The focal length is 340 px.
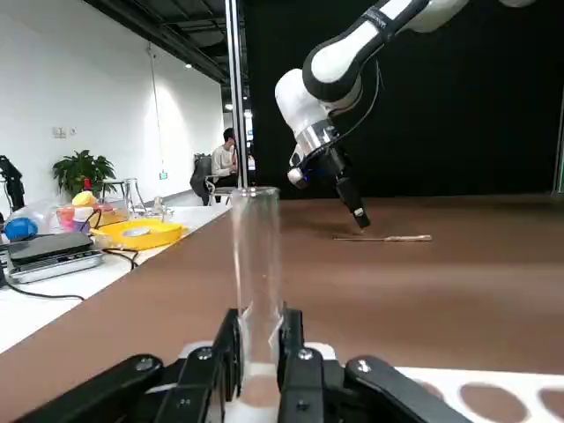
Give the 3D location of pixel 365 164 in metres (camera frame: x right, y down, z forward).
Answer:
(0.312, -0.199, 1.307)

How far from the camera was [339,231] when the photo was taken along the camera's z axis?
81.2cm

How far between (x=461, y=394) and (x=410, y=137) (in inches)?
44.56

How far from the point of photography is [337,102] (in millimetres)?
676

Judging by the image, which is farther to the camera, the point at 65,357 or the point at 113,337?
the point at 113,337

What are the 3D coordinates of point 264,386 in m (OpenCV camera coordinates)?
(-0.008, 0.069, 0.137)

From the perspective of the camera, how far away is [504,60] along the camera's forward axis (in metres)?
1.162

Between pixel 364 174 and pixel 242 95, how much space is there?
0.547 meters

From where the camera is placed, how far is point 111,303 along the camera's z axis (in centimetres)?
46.5

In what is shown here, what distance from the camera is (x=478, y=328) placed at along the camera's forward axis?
359 millimetres

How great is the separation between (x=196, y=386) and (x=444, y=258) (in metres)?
0.575

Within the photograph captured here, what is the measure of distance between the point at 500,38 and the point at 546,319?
115.7 centimetres

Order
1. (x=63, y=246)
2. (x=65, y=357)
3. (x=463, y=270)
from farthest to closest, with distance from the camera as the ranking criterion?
1. (x=63, y=246)
2. (x=463, y=270)
3. (x=65, y=357)

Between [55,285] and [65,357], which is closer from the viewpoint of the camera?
[65,357]

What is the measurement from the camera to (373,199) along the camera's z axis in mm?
1263

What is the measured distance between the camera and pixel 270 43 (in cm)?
126.5

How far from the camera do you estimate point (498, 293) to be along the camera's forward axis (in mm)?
438
